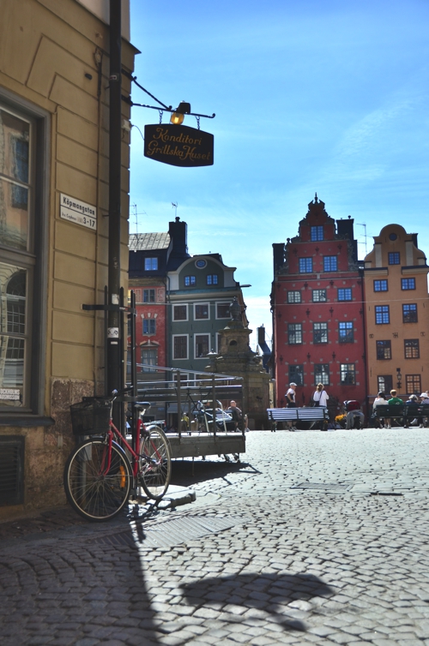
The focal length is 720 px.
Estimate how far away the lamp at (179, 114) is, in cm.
931.2
